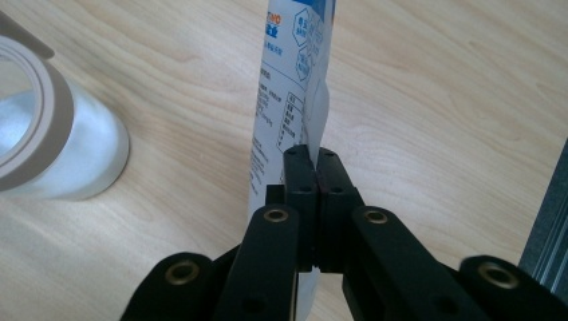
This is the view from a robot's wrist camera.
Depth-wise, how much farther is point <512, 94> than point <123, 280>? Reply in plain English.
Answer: The gap is 5.9 centimetres.
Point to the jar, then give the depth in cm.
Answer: <54, 134>, 14.3 centimetres
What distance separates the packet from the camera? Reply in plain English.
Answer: 12.8 centimetres from the camera.
